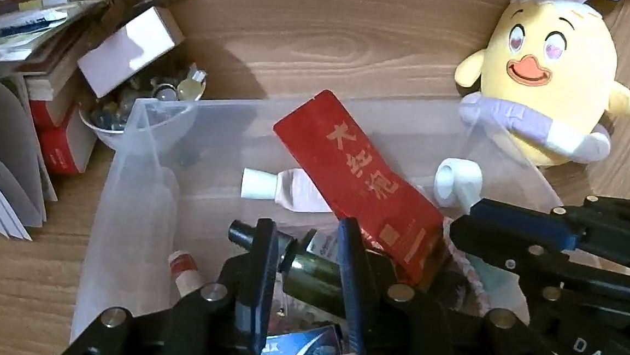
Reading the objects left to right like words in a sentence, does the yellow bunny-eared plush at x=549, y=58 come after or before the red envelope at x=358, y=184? after
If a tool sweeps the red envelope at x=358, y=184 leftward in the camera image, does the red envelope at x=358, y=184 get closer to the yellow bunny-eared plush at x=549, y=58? no
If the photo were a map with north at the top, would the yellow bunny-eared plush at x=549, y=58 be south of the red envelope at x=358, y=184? no
